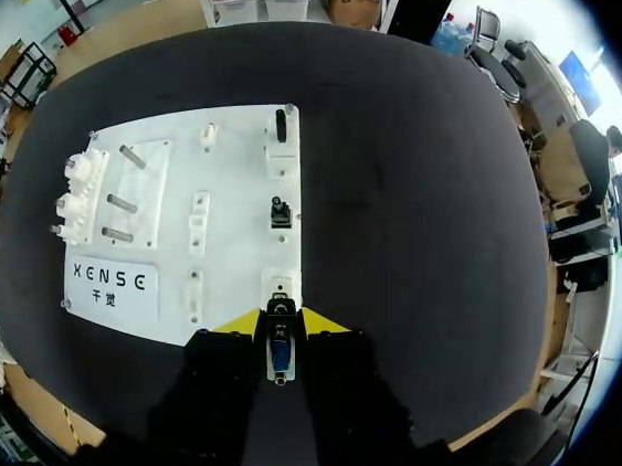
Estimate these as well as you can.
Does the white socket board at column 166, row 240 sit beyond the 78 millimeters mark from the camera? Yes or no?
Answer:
Yes.
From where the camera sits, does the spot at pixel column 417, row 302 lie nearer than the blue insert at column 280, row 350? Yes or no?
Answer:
No.
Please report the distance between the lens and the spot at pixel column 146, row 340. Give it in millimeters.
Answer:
176 millimeters.
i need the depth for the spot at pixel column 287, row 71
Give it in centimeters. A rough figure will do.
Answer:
25 centimeters.
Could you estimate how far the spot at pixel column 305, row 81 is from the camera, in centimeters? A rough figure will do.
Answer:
25 centimeters.
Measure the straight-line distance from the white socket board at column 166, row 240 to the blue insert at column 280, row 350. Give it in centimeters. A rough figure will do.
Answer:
16 centimeters.
